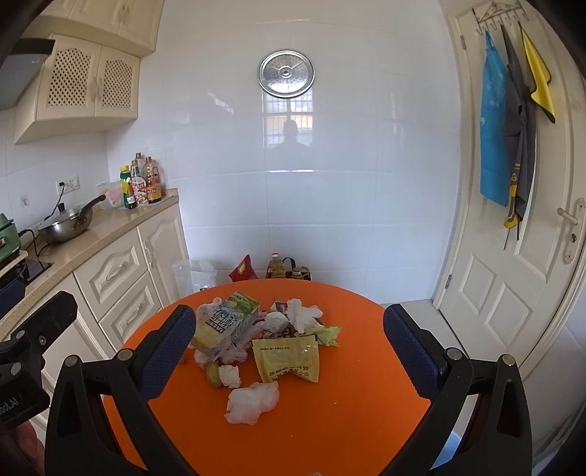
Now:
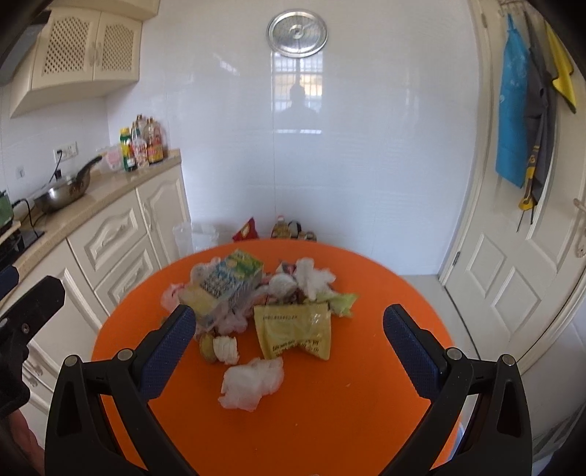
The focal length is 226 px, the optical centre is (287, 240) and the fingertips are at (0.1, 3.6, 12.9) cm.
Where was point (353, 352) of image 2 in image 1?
[339, 375]
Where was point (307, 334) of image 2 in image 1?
[299, 361]
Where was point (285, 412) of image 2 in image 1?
[282, 425]
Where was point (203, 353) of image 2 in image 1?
[210, 379]
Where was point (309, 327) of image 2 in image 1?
[300, 355]
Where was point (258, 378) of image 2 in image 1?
[257, 397]
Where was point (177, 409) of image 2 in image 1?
[189, 425]
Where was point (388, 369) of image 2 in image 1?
[370, 388]
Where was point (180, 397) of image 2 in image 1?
[190, 415]
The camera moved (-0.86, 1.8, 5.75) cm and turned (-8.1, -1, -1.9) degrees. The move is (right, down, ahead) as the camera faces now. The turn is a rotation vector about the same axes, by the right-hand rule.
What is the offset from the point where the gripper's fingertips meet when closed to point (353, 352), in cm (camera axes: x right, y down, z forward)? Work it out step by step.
Same point in image 1: (339, 375)
Lens distortion: noticeable, but triangulation still works here
With the camera's turn undone = (339, 375) rotated by (8.1, 1, 1.9) degrees = (336, 337)
Shift in x = 336 - 353 = -17 px
Pixels from centre = 336 - 287 = 49 px
Depth = (focal length * move right - pixels from centre * move ahead) / shift = (226 * (-0.86) - 49 * 5.75) / (-17) = (-194.36 - 281.75) / (-17) = -476.11 / (-17) = 28.0 cm
Right of the camera ≈ 9.2 cm
Down from the camera ≈ 15.7 cm
Offset = (right, down, depth) - fingertips = (9.2, 15.7, 28.0) - (0.1, 3.6, 12.9) = (9.1, 12.1, 15.1) cm
Between the fingers? no
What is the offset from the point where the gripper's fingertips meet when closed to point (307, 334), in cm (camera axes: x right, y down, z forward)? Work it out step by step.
Same point in image 1: (299, 361)
Lens distortion: too large to triangulate
Estimated depth ≈ 27.8 cm
Right of the camera ≈ 2.6 cm
Down from the camera ≈ 12.3 cm
Offset = (right, down, depth) - fingertips = (2.6, 12.3, 27.8) - (0.1, 3.6, 12.9) = (2.5, 8.7, 14.9) cm
Between the fingers? no
